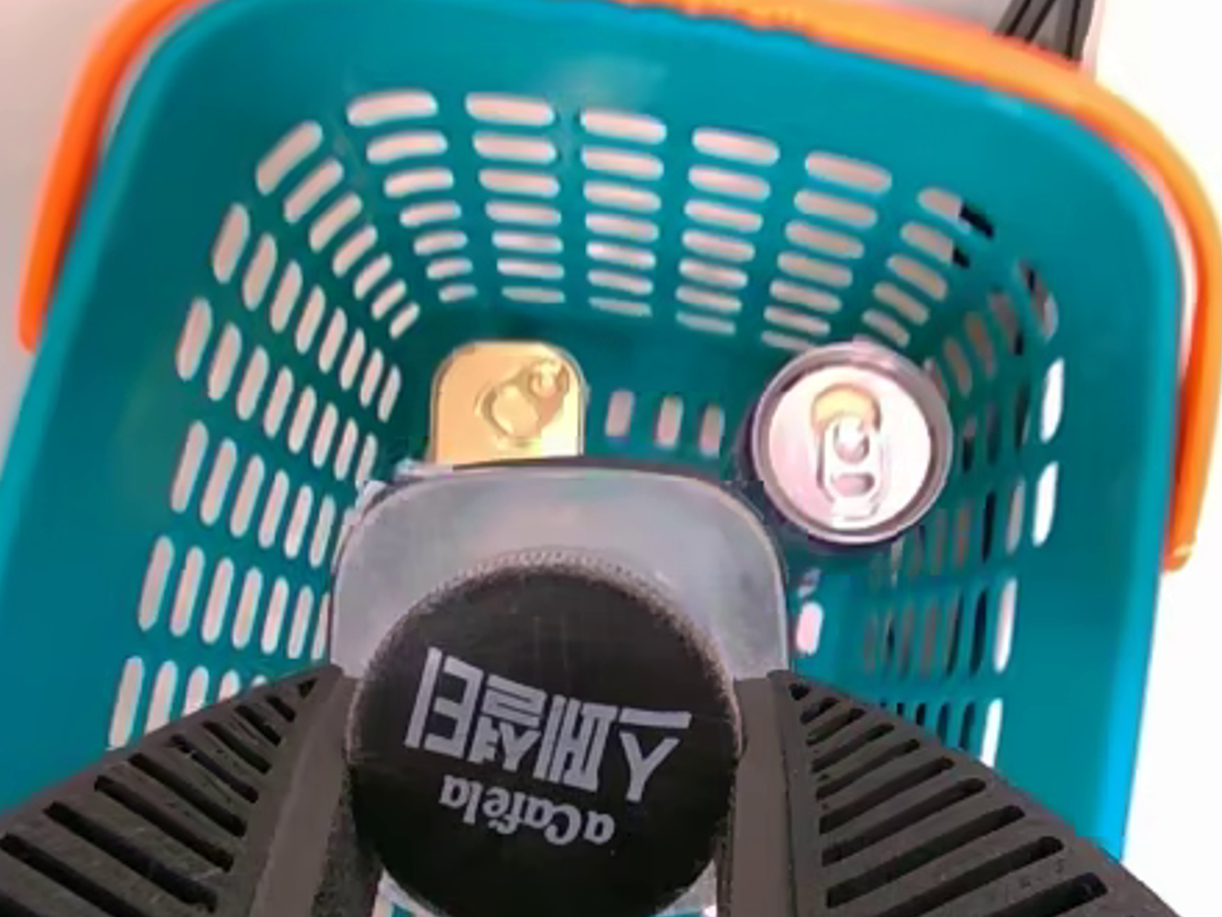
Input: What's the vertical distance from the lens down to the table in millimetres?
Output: 300
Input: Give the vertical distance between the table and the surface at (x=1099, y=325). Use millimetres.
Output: 39
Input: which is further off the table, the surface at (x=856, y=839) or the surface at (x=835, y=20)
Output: surface at (x=856, y=839)
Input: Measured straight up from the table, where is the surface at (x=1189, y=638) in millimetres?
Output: 0
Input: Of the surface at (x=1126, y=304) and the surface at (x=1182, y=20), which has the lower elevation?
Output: surface at (x=1182, y=20)
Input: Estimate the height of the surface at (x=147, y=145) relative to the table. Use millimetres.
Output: 56
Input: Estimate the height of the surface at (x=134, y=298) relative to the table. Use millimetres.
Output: 45
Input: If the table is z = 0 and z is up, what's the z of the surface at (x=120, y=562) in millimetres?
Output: 22
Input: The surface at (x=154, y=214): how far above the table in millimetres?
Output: 46
